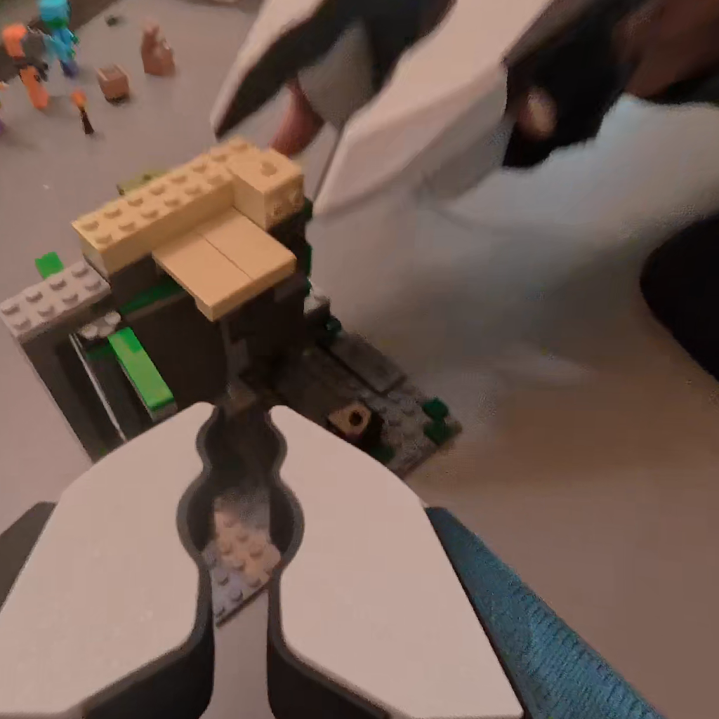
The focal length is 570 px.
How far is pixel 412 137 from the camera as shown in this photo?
0.549ft

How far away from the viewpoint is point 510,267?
31.5 cm

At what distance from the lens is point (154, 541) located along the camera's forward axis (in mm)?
79

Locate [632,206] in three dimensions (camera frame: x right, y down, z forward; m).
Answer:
(0.137, -0.074, 0.353)

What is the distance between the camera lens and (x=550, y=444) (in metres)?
0.248

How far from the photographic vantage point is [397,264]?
311 millimetres

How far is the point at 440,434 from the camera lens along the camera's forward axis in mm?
238

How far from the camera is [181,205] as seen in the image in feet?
0.569

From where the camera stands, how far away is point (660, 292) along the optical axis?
0.299 meters

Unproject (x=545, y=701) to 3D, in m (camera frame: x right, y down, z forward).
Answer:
(0.021, 0.040, 0.065)

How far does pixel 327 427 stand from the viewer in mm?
225

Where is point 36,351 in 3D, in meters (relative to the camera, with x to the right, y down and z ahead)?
(-0.099, -0.002, 0.158)
